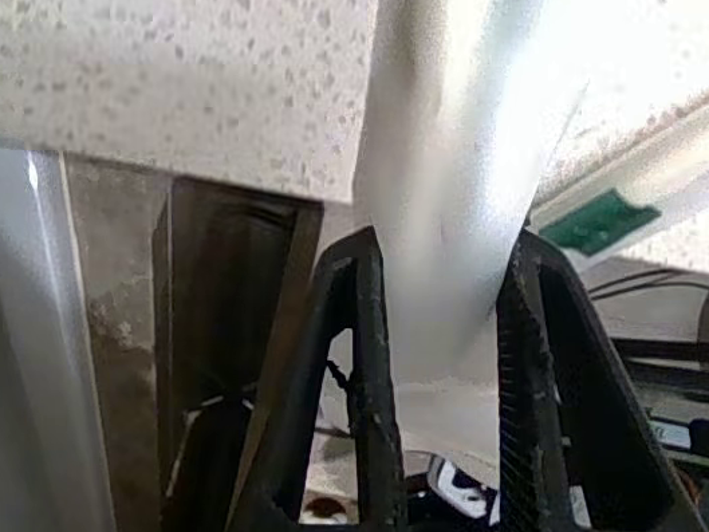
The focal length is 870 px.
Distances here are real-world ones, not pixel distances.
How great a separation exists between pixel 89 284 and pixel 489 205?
1.895ft

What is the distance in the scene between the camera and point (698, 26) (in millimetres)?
223

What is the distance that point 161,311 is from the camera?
693mm

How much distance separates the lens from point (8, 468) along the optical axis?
831mm

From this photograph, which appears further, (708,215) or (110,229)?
(110,229)

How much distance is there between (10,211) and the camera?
1.898 feet

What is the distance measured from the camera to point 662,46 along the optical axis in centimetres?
22.8

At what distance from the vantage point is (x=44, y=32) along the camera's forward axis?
0.244m

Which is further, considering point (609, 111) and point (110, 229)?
point (110, 229)

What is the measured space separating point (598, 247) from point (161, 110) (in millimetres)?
138

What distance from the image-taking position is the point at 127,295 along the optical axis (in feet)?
2.183

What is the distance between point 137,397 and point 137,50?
1.804 feet

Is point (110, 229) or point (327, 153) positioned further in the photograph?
point (110, 229)

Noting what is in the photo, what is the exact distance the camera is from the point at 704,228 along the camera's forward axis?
274 millimetres

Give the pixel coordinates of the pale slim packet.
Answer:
(461, 77)

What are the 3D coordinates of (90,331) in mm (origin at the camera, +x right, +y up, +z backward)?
(-206, -51, -691)

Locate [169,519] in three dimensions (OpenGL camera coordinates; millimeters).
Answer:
(-194, -264, -917)

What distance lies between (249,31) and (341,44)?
2.4cm
